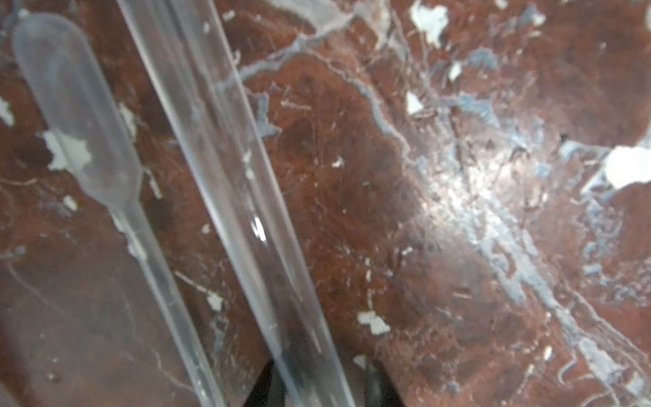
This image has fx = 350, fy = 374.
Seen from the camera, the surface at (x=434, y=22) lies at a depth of 6.9 cm.
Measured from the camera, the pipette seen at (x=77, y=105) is 7.4 cm away.
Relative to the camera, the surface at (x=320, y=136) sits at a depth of 7.7 cm.
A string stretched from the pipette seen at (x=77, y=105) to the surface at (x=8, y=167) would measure 2.3 cm.
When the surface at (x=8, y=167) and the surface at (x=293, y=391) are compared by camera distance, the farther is the surface at (x=293, y=391).
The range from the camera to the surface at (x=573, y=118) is 7.6 cm.
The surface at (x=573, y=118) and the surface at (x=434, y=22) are 3.6 cm apart.
